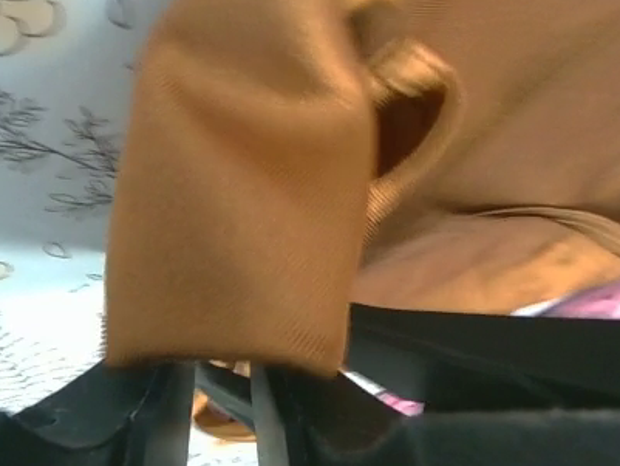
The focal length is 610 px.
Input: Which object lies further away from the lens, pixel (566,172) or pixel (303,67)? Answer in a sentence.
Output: Between pixel (566,172) and pixel (303,67), the more distant from the lens is pixel (566,172).
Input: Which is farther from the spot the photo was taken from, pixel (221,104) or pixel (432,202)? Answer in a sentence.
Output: Checking pixel (221,104) against pixel (432,202), the farther from the camera turns out to be pixel (432,202).
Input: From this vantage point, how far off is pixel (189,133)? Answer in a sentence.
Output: As far as I can tell, pixel (189,133) is 8.9 cm from the camera.
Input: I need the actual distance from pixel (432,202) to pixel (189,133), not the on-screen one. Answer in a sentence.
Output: The segment joining pixel (432,202) and pixel (189,133) has a length of 10.1 cm.
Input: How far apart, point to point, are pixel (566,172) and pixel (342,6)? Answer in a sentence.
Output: Measured point to point, pixel (566,172) and pixel (342,6) are 12.1 cm apart.
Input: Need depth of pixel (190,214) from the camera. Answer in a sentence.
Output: In this image, the depth of pixel (190,214) is roughly 9.0 cm.
